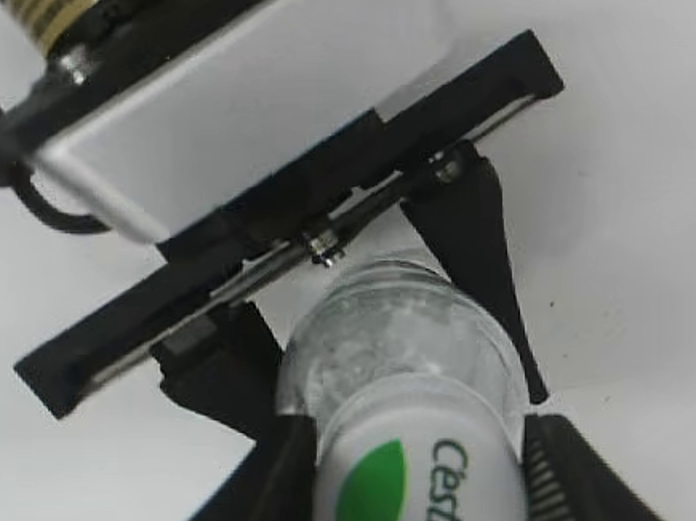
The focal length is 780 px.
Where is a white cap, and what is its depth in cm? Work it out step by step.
Location: (420, 491)
Endpoints: (316, 498), (525, 498)
Span in pixels = 525 - 316 = 209 px
Real span ≈ 2.8 cm
Distance = focal length · real span / span in pixels = 780 · 2.8 / 209 = 10.4 cm
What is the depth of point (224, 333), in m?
0.202
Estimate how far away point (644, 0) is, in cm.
27.3
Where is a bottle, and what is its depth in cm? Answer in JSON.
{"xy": [410, 379], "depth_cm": 11.3}
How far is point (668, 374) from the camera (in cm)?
29.1
